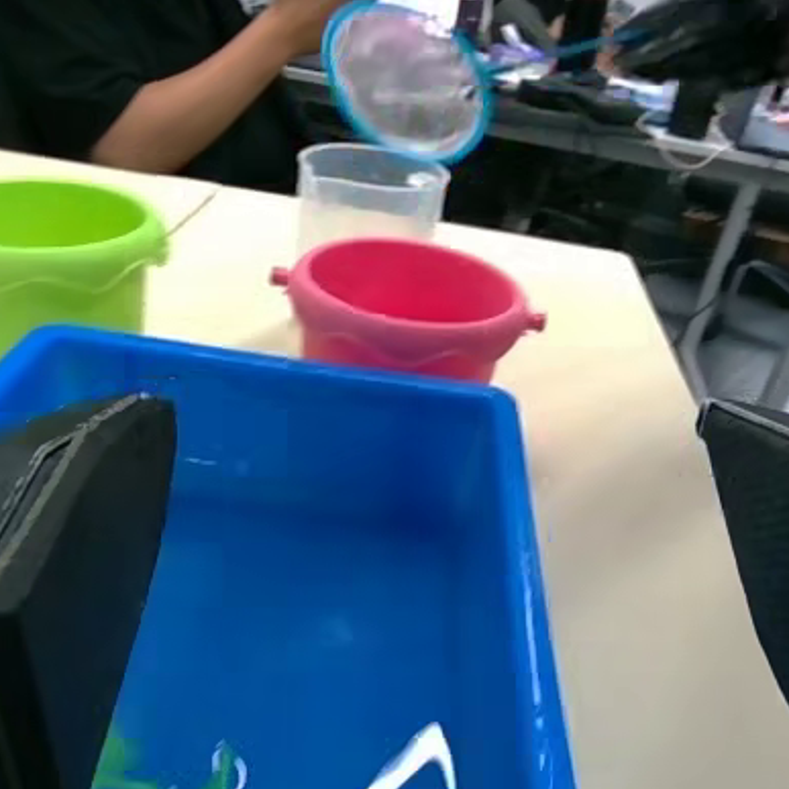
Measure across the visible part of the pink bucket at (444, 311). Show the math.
True size ~ 12.1 cm
Edges: (288, 291), (543, 324)
Size in pixels = sqrt((543 - 288)**2 + (324 - 291)**2) = 257 px
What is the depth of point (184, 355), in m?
0.324
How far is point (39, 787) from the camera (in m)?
0.065
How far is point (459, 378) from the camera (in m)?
0.355
